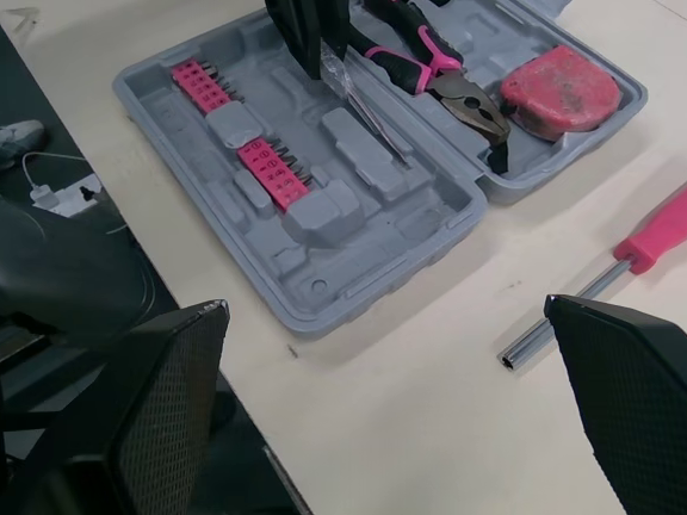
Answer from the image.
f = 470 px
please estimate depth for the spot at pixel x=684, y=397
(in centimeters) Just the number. 6.2
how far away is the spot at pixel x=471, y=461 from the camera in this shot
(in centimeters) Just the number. 19.7
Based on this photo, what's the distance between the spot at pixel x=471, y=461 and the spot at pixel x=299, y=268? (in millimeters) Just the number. 115
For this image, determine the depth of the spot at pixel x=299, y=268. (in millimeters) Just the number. 228
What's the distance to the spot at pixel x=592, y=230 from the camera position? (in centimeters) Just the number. 25.1
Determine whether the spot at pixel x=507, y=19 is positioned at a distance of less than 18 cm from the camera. no
